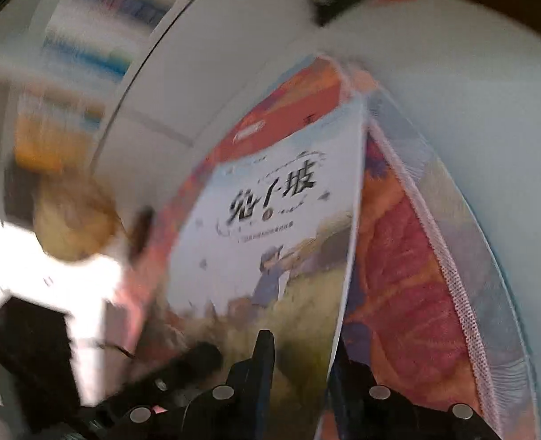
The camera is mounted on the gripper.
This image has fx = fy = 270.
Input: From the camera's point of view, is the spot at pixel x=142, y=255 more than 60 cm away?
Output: no
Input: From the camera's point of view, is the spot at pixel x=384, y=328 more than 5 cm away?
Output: yes
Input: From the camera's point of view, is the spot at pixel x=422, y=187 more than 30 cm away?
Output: no
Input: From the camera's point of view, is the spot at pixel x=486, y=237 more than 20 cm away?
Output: no
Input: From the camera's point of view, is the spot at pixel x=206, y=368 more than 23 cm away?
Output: no
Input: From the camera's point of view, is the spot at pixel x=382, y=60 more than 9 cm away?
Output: yes
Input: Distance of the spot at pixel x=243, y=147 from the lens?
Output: 29.9 cm
